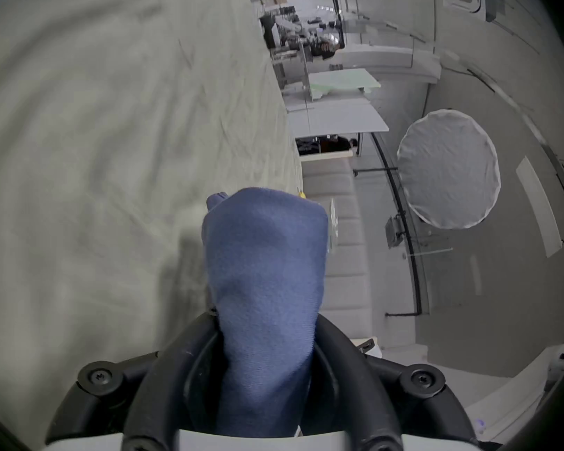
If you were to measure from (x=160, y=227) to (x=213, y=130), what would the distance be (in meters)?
0.175

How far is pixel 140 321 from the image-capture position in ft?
0.401

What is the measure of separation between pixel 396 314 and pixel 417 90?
708.9 centimetres

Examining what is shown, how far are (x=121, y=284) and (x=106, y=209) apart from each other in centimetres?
5.6

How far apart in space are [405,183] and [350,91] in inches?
126.16

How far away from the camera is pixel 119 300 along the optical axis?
0.347 feet

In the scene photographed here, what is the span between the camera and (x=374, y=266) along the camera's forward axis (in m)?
5.975

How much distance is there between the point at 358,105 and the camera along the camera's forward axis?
2.987 meters

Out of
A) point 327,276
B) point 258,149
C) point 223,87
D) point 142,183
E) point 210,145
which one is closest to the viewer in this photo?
point 142,183

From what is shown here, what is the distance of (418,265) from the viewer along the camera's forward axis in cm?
530.1

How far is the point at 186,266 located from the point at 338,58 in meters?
6.091

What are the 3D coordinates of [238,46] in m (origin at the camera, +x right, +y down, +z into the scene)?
(-0.098, -0.448, 0.350)

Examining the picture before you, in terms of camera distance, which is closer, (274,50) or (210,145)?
(210,145)

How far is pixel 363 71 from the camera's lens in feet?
10.927

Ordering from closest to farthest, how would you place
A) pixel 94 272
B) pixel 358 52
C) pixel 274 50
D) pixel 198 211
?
pixel 94 272
pixel 198 211
pixel 274 50
pixel 358 52

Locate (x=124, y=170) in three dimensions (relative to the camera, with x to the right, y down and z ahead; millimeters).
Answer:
(-122, -42, 118)

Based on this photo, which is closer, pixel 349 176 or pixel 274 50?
pixel 349 176

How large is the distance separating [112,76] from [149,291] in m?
0.186

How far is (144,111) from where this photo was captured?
132 mm

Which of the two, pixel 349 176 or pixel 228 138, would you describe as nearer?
pixel 228 138

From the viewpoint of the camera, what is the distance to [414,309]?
15.938 ft

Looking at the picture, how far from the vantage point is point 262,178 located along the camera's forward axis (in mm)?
484

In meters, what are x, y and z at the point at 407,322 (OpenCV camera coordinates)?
(3.790, 2.909, 4.759)
